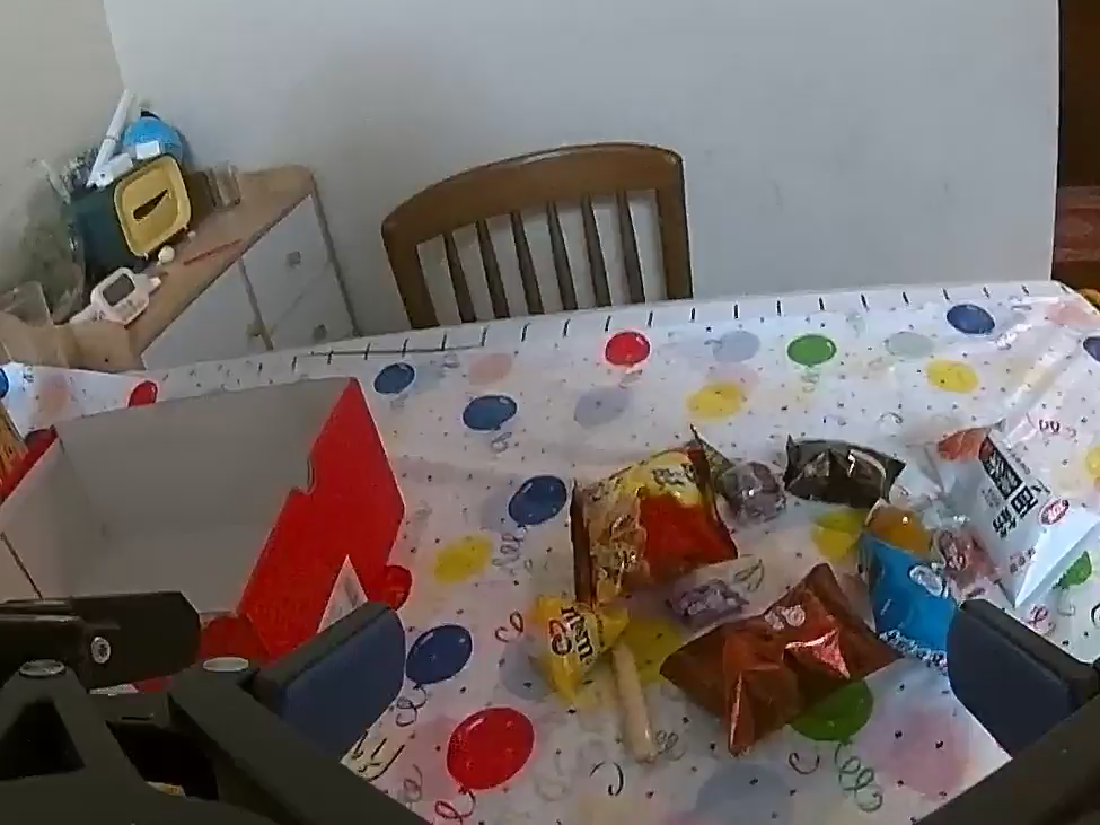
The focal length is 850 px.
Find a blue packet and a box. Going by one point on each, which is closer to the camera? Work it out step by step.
Blue packet: pixel (908, 595), depth ≈ 36.7 cm
Box: pixel (207, 473), depth ≈ 53.8 cm
Compare the depths: 36.7 < 53.8
Answer: blue packet
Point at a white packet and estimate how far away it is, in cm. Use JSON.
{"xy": [1034, 534], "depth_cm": 41.9}
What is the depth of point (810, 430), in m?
0.580
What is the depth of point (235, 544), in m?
0.538
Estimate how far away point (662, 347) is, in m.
0.711
